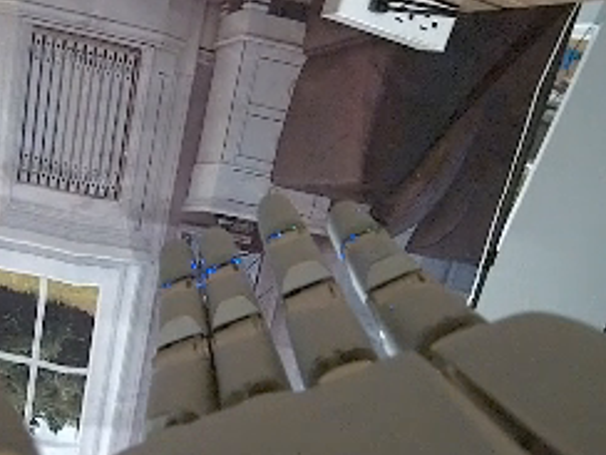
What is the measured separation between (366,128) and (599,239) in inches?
51.51

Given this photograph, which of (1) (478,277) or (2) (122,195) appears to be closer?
(2) (122,195)

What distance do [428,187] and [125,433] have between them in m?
0.569

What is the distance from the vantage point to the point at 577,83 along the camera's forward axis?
1688mm

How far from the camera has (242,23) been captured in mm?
721

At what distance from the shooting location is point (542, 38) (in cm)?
84.6

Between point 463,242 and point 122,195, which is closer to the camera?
point 122,195

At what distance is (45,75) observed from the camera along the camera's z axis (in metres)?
0.665

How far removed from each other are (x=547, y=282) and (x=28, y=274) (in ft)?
5.164

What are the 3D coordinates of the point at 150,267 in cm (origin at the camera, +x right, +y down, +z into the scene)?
(-22.3, 5.3, 77.1)

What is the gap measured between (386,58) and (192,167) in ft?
0.926

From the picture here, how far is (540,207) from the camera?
178.0 centimetres

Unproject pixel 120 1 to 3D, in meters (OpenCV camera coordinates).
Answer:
(-0.233, -0.264, 0.676)

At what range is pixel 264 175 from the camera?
0.776m

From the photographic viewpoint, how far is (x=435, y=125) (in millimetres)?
830

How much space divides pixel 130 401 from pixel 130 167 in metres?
0.337

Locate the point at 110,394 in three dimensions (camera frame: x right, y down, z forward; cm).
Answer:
(-29.7, 23.7, 80.1)

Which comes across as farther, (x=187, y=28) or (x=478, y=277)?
(x=478, y=277)

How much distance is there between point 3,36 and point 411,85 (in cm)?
53.4

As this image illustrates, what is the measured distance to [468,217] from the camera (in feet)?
2.925

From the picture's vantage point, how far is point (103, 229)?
73.6cm
